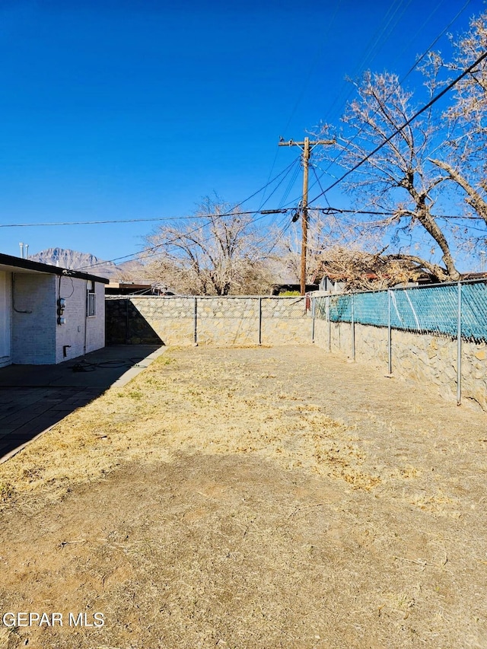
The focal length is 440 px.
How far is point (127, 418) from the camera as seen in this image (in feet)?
20.0

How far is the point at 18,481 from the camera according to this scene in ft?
12.6

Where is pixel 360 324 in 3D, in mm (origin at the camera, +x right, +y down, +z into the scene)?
(3349, 0, 12477)

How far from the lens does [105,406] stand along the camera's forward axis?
6797 mm

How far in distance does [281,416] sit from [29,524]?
370 centimetres

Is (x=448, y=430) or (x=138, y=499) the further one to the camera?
(x=448, y=430)

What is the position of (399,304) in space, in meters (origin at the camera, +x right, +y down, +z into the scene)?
(3.43, -0.44, 9.59)

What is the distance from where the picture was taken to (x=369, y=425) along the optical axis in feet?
19.0

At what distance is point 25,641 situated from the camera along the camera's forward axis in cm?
202

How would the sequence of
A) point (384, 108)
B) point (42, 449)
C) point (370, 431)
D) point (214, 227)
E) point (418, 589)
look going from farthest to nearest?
point (214, 227)
point (384, 108)
point (370, 431)
point (42, 449)
point (418, 589)

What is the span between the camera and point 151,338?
1862 cm

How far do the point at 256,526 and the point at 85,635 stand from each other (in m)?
1.32

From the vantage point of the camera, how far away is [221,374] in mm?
10008

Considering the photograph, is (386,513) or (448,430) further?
(448,430)

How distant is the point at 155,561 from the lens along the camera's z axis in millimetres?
2635

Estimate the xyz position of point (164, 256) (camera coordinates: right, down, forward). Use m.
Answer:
(-5.84, -5.02, 32.28)

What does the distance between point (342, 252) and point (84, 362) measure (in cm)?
980

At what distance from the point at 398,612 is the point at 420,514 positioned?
3.83ft

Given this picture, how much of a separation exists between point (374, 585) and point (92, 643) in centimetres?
149

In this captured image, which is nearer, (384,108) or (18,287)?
(18,287)

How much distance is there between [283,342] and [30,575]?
1663 centimetres

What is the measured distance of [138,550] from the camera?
2758mm

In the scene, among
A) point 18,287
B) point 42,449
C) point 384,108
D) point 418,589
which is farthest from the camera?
point 384,108
